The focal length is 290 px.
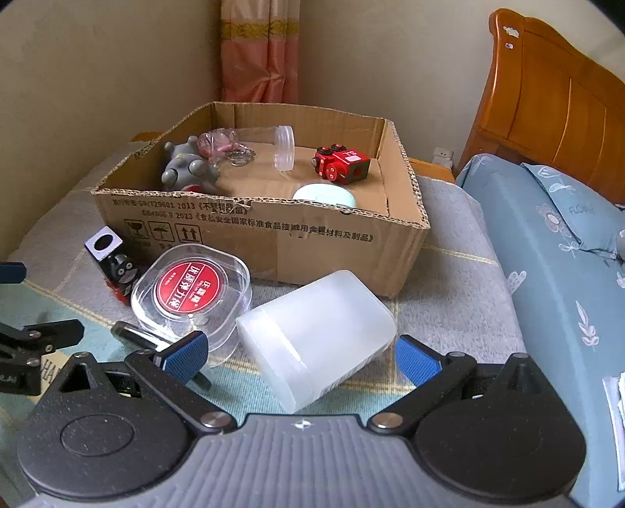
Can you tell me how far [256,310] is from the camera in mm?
171

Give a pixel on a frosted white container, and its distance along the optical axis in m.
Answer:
[316, 336], 0.159 m

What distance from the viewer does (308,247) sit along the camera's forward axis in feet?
0.65

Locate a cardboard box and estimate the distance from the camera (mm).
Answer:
(312, 238), 191 mm

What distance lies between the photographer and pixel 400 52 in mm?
824

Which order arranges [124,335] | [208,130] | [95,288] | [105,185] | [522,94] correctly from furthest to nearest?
1. [522,94]
2. [208,130]
3. [95,288]
4. [105,185]
5. [124,335]

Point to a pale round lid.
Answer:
(324, 195)

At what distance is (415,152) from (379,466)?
1.29 m

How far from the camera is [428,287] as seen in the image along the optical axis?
0.25 m

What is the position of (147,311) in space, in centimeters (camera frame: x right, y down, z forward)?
(-9.8, 2.7, 16.5)

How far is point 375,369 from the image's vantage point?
0.631 feet

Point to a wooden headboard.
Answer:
(547, 97)

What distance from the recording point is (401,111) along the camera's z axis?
998 millimetres

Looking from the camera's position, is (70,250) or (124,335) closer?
(124,335)

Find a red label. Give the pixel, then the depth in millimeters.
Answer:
[191,287], 178 millimeters

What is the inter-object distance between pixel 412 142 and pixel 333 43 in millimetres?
523

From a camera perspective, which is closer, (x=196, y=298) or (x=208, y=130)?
(x=196, y=298)

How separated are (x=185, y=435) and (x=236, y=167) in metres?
0.32

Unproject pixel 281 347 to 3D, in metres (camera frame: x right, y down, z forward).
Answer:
(-0.011, 0.043, 0.153)

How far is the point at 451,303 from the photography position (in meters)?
0.24

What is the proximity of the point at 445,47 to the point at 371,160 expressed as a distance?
0.90 metres

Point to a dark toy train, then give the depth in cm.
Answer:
[111,262], 18.1 cm

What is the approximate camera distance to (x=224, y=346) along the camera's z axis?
6.99 inches
